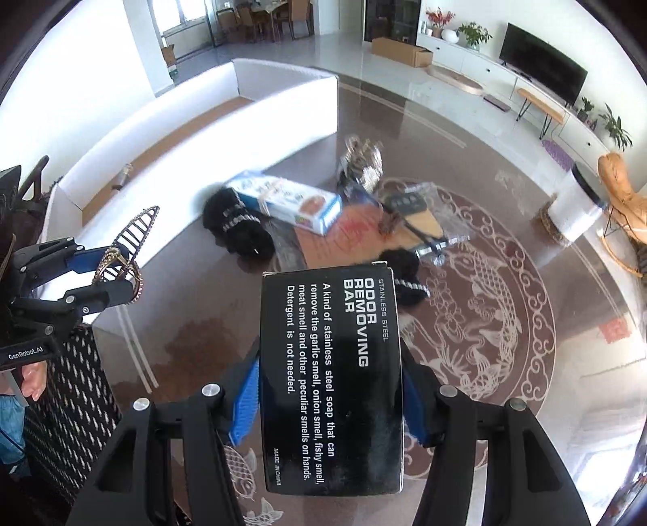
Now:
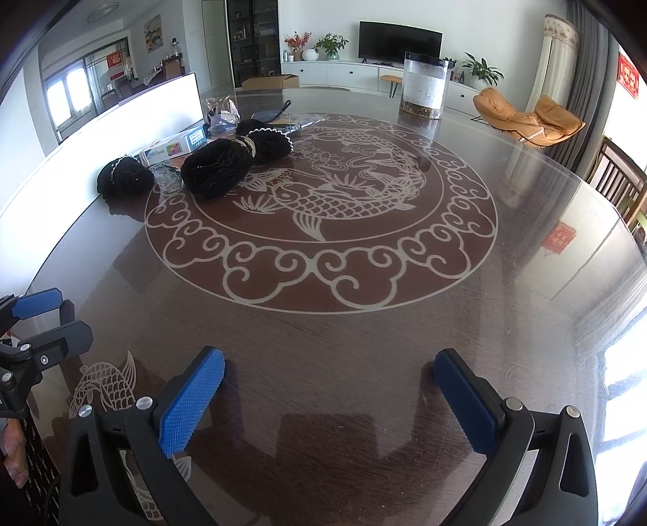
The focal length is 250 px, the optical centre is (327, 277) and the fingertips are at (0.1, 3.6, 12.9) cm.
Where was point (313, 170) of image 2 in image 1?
[433, 332]
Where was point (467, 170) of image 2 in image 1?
[549, 358]
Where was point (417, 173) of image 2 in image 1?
[509, 361]
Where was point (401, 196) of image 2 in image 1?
[481, 391]
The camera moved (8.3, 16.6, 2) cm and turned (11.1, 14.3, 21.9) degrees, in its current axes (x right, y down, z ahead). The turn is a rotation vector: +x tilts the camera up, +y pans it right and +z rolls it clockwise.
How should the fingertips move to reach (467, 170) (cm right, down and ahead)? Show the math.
Match in image 1: (549, 358)
Lens distortion: too large to triangulate
Estimated depth ≈ 23.5 cm
Right of the camera ≈ 16.1 cm
Down from the camera ≈ -12.3 cm
Offset = (right, down, depth) - fingertips = (16.1, -12.3, 23.5) - (0.1, 3.6, 12.9) = (16.0, -15.9, 10.6) cm
Between the fingers? no
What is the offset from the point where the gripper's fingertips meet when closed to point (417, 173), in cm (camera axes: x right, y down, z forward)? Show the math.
Match in image 1: (509, 361)
Lens distortion: too large to triangulate
Estimated depth ≈ 22.0 cm
Right of the camera ≈ 8.9 cm
Down from the camera ≈ -10.3 cm
Offset = (right, down, depth) - fingertips = (8.9, -10.3, 22.0) - (0.1, 3.6, 12.9) = (8.8, -13.9, 9.1) cm
Between the fingers? no
